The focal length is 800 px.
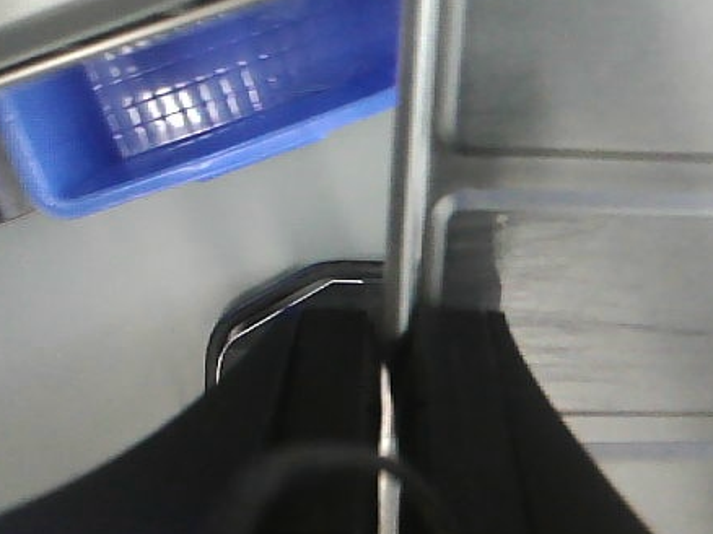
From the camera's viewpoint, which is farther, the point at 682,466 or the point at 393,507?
the point at 682,466

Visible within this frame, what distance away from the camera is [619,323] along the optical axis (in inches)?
5.54

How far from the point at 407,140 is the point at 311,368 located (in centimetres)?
3.7

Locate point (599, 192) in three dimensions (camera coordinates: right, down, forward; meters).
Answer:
(0.040, -0.012, 0.129)

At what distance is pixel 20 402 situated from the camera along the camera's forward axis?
93.2 cm

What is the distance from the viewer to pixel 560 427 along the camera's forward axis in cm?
8.7

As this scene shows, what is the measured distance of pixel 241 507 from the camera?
0.226 feet

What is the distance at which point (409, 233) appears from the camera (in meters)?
0.115

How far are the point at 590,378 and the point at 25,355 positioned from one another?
2.892 ft

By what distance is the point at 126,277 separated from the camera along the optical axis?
0.913m

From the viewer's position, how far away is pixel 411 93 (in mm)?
111

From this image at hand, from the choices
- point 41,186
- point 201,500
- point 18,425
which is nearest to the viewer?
point 201,500

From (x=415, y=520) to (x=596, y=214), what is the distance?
0.069m

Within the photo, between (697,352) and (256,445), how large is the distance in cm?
9.6

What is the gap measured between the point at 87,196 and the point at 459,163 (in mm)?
596

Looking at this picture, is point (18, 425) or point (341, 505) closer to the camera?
point (341, 505)

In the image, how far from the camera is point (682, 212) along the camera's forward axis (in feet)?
0.435

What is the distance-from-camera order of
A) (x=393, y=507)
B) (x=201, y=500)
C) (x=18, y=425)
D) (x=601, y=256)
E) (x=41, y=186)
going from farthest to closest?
(x=18, y=425)
(x=41, y=186)
(x=601, y=256)
(x=393, y=507)
(x=201, y=500)

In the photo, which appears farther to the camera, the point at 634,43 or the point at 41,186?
the point at 41,186

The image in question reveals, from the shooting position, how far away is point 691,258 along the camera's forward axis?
137 mm

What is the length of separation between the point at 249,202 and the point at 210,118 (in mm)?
116

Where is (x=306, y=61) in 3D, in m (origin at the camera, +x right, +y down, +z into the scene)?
(-0.051, -0.209, 0.804)

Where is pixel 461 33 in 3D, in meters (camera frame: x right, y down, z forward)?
(0.015, -0.033, 0.110)
